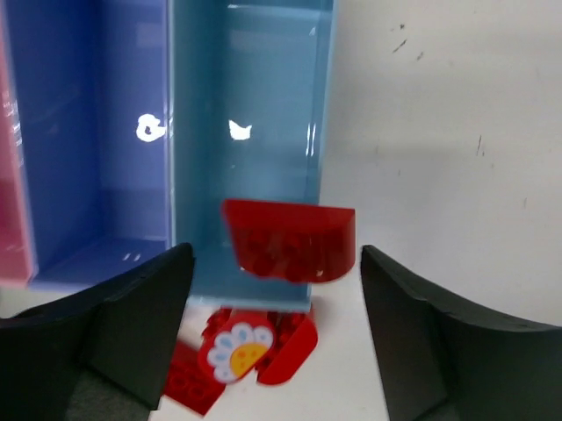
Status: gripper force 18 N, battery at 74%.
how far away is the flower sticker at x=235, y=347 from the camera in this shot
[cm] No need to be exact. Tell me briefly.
Estimated at 24 cm.
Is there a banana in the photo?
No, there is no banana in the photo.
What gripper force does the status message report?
The reported gripper force is 18 N.
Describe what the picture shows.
A gripper with two dark fingers is above a pale surface with a red block between the fingers, next to colored bins and some more red pieces.
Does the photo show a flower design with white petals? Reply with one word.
Yes
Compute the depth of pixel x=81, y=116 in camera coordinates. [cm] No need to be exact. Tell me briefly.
Somewhere near 21 cm.
